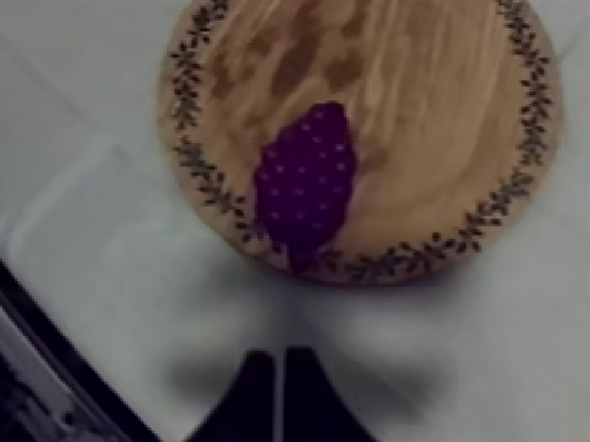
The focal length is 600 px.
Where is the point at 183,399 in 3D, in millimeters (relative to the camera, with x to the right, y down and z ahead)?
(-78, 125, 402)

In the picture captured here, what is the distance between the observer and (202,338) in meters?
0.41

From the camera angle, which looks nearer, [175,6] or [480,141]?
[480,141]

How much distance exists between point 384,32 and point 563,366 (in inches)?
11.09

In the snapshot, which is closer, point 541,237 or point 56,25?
point 541,237

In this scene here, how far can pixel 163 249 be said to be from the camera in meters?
0.43

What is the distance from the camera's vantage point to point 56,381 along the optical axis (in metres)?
0.41

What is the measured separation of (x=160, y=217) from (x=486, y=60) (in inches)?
10.70

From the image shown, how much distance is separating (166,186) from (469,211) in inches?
8.65

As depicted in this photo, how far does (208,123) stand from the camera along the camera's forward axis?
0.44 meters

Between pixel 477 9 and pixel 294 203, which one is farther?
pixel 477 9

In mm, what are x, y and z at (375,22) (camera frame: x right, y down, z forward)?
(63, -157, 450)

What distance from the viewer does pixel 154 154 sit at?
1.468 feet

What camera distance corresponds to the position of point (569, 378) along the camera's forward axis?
14.69 inches

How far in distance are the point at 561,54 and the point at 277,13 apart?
0.23m

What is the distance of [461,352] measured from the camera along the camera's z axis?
1.269ft

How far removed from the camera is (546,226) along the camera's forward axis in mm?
399

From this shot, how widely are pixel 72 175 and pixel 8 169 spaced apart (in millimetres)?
67

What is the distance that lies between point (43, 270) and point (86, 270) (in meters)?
0.04

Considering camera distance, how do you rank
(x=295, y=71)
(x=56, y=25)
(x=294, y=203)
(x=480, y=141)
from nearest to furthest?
(x=294, y=203)
(x=480, y=141)
(x=295, y=71)
(x=56, y=25)

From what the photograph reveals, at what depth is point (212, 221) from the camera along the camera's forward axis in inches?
16.51

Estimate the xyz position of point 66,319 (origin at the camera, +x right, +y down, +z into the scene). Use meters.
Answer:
(-0.173, 0.074, 0.426)

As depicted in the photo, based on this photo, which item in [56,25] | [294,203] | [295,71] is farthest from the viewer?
[56,25]
